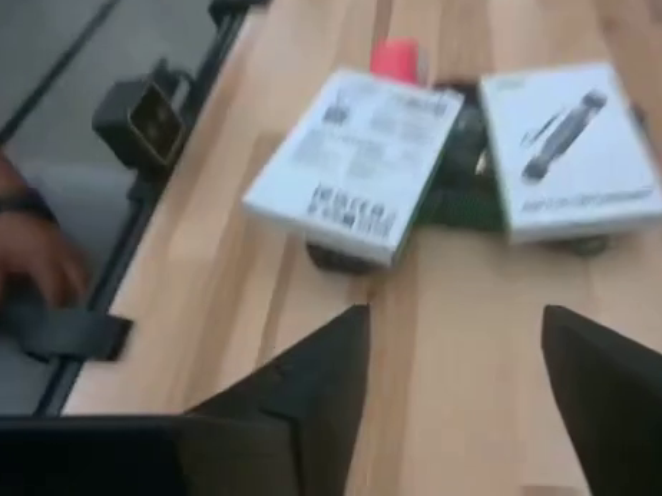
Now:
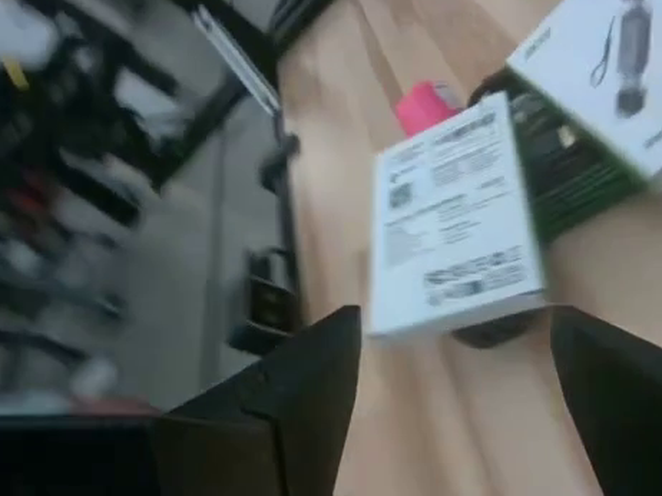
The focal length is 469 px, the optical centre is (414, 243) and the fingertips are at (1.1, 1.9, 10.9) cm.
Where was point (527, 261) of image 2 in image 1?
[399, 227]
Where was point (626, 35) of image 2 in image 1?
[564, 126]
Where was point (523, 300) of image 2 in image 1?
[376, 252]
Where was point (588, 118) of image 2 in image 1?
[503, 161]
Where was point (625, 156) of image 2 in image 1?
[506, 204]
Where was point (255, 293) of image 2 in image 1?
[149, 99]
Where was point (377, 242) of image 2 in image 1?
[293, 136]
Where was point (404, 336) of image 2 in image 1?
[267, 218]
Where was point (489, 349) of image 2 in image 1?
[322, 271]
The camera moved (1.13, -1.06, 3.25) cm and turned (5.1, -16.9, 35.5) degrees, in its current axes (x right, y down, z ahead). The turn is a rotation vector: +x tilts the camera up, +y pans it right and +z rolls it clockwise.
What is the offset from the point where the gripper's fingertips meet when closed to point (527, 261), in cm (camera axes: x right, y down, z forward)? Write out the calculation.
Same point in image 1: (399, 227)
Lens distortion: small
Without the rotation = (399, 227) rotated by (-5.1, 16.9, -35.5) degrees = (537, 236)
Shift in y = 236 − 261 = -25 px
Pixels from centre = 236 − 243 = -7 px
Depth = (focal length × move down − pixels from centre × move ahead) / shift = (469 × (-1.06) − (-7) × 3.25) / (-25) = (-497.14 − (-22.75)) / (-25) = -474.39 / (-25) = 19.0 cm
Right of the camera = (x − centre x) × depth / focal length = (527 − 414) × 19.0 / 469 = 4.6 cm
Down from the camera = (y − centre y) × depth / focal length = (261 − 243) × 19.0 / 469 = 0.7 cm
From the fingertips = (right, down, depth) − fingertips = (4.6, 0.7, 19.0) − (1.1, 1.9, 10.9) = (3.5, -1.2, 8.1) cm
Between the fingers? no
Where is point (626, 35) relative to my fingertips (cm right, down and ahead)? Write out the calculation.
Same point in image 1: (564, 126)
Lens distortion: small
Without the rotation = (564, 126) rotated by (-5.1, 16.9, -35.5) degrees = (622, 41)
Shift in y = 41 − 35 = 6 px, too small to triangulate
Estimated depth ≈ 21.4 cm
Right of the camera ≈ 9.8 cm
Down from the camera ≈ -9.6 cm
From the fingertips = (right, down, depth) − fingertips = (9.8, -9.6, 21.4) − (1.1, 1.9, 10.9) = (8.7, -11.5, 10.5) cm
Between the fingers? no
